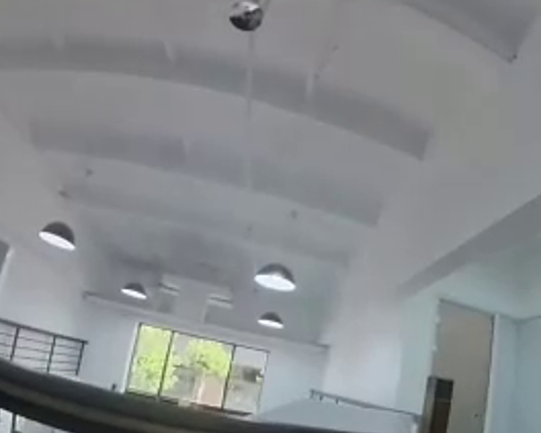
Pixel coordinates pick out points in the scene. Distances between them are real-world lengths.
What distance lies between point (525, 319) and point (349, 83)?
11.550 feet

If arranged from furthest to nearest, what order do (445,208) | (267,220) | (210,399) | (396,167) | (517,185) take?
(210,399), (267,220), (396,167), (445,208), (517,185)

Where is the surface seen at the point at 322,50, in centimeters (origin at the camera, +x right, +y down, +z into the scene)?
(38.2, -155.1, 294.6)

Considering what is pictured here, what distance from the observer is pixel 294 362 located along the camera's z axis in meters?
6.204

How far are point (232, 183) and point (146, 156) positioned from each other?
132.1cm

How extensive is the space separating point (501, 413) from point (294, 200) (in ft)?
13.339

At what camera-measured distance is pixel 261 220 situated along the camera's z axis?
5.467 meters

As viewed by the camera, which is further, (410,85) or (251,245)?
(251,245)

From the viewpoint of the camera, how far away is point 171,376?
6.295 metres

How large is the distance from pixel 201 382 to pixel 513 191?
6.614 metres

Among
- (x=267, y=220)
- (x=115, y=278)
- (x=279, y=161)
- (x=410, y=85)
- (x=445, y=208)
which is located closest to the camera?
(x=445, y=208)

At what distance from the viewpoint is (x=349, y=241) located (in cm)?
524.2

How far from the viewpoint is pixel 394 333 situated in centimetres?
313.6

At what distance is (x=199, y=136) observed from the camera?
4.389 metres

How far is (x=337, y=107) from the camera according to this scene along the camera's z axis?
11.250ft

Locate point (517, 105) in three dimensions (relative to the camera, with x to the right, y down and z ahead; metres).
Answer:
(1.514, -0.878, 1.700)

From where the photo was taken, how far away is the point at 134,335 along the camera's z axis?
22.166ft

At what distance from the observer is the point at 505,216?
145.7 cm

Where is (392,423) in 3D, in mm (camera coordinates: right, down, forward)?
(760, 1409, 1695)

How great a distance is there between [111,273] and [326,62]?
6157mm

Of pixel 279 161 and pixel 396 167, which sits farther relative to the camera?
pixel 279 161

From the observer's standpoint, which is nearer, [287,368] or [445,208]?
[445,208]

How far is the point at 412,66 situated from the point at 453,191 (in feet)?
4.174
